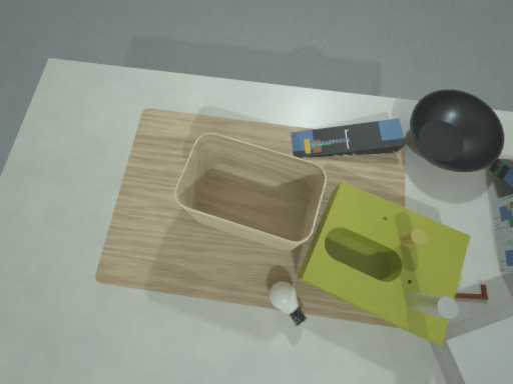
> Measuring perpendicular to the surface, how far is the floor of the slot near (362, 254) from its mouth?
4 cm.
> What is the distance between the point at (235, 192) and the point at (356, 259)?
18 cm.
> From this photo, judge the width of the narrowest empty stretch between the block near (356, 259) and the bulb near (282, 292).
1 cm.
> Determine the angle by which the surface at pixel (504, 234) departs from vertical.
0°.
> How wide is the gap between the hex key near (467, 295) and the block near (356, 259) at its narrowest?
2 cm.
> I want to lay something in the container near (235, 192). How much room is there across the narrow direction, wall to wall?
9 cm.
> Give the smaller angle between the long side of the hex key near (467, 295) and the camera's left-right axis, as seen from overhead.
3°.
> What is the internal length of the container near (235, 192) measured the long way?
15 cm.
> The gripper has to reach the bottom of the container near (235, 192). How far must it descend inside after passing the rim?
9 cm.
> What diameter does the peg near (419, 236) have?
2 cm.
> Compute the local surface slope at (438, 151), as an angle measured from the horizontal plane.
0°.
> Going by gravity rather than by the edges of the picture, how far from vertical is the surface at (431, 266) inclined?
90°.
